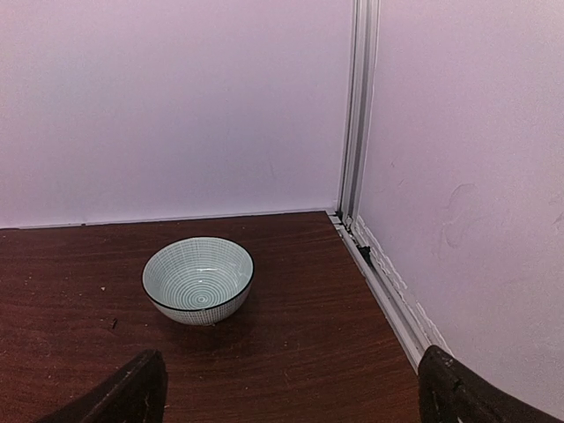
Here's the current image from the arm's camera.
depth reading for point <44, 208>: 42.5 cm.
depth reading for point <81, 349>: 23.5 cm.
depth reading for point <189, 286>: 30.1 cm.
